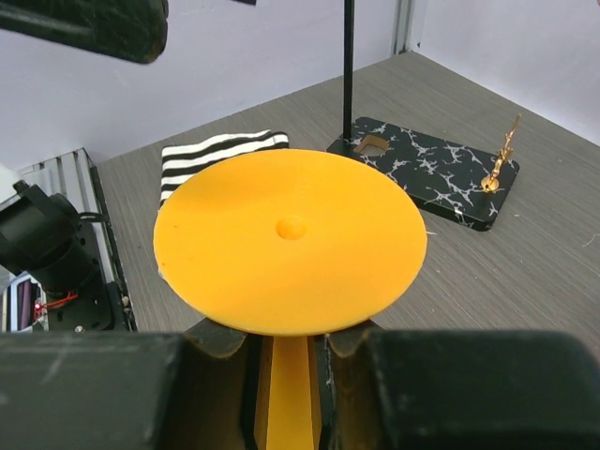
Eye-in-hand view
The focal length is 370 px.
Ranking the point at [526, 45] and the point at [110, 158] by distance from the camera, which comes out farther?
the point at [110, 158]
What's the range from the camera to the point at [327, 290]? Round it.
9 cm
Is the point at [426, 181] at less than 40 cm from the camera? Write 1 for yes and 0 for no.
0
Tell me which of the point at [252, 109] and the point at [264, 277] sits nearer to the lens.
the point at [264, 277]
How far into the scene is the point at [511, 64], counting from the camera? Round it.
65 cm
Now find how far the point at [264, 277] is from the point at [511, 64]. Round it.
75 cm
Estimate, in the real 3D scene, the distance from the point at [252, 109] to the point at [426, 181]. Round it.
37 cm
